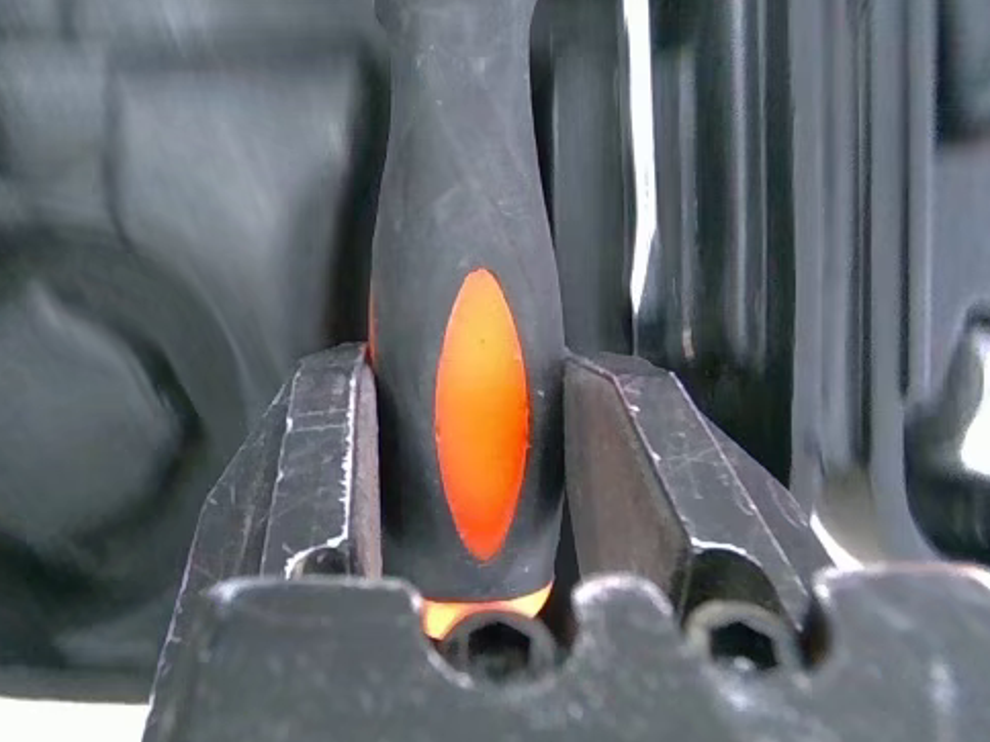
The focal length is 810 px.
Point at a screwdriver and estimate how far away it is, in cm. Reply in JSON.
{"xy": [467, 332], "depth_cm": 8.4}
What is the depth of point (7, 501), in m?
0.108
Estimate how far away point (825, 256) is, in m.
0.107
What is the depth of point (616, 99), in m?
0.115
